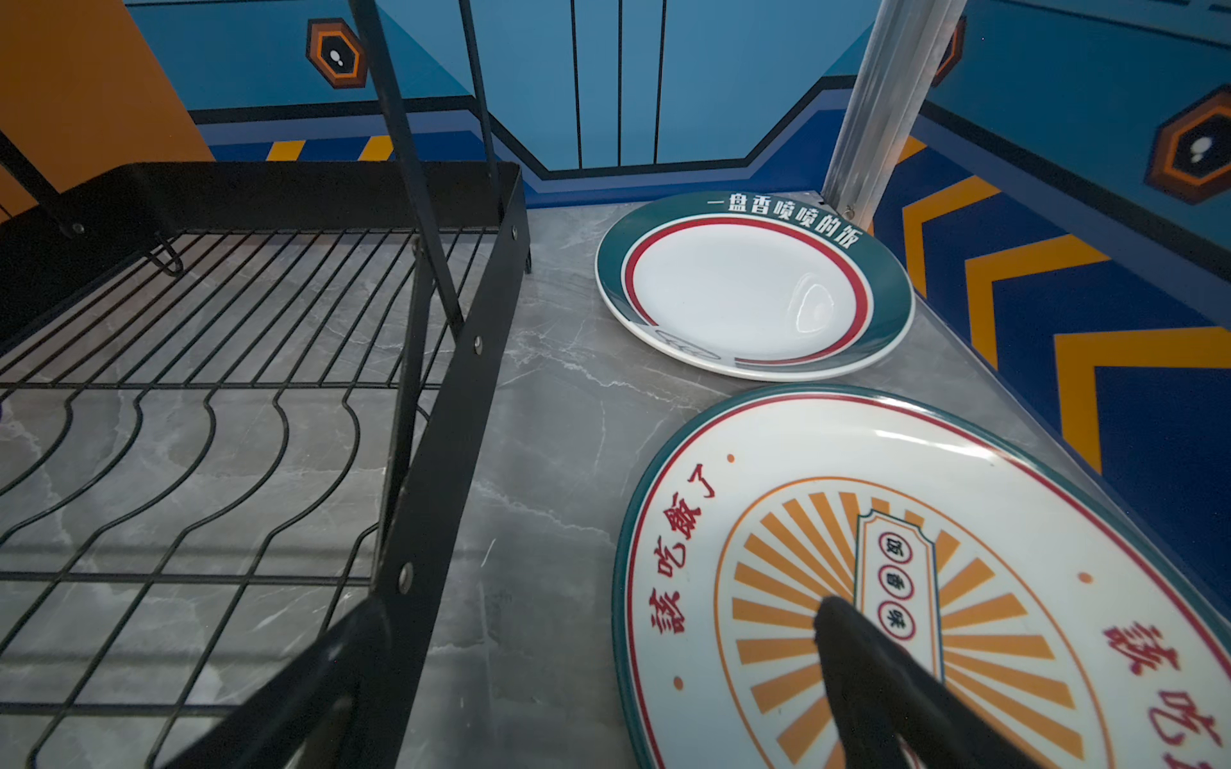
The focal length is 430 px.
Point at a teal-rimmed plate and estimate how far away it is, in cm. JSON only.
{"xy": [750, 284], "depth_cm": 30.9}
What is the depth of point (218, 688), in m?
0.156
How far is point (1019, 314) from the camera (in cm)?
29.8
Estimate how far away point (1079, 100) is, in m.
0.255
